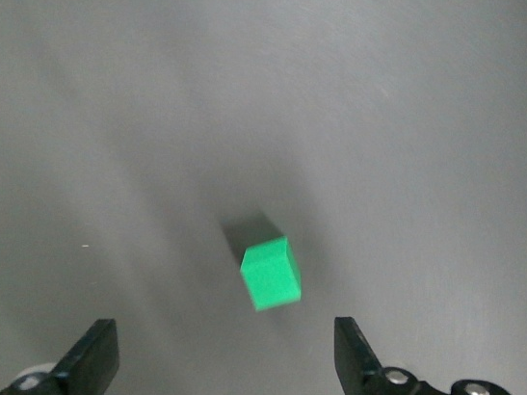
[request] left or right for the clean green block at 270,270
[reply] right
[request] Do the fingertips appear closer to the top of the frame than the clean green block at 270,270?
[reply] no
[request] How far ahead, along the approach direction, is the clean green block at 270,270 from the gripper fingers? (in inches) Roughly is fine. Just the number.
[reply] 4
